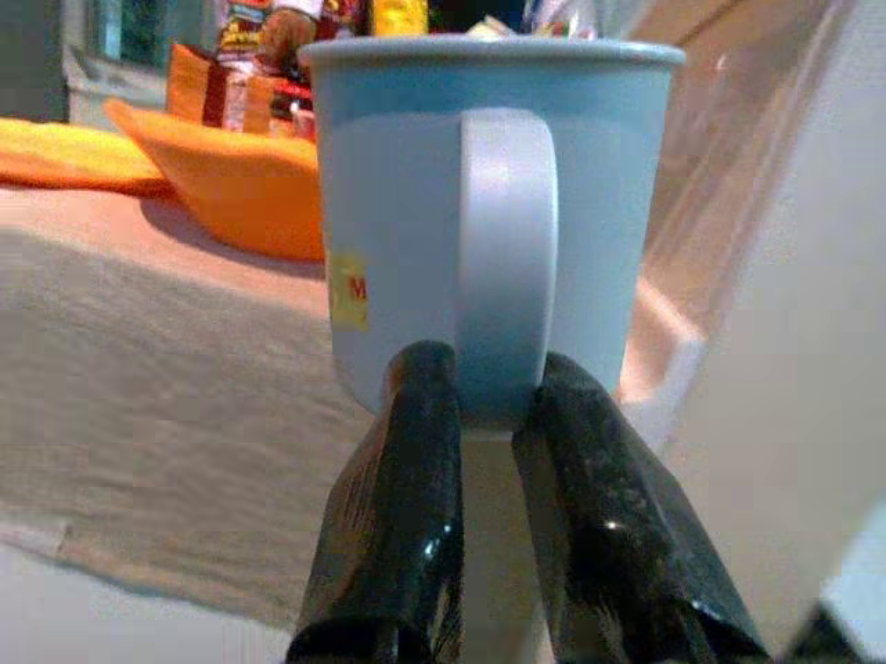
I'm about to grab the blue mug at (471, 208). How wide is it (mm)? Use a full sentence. The blue mug at (471, 208) is roughly 70 millimetres across.
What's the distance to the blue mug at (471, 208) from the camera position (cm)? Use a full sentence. The blue mug at (471, 208) is at a depth of 8.2 centimetres.
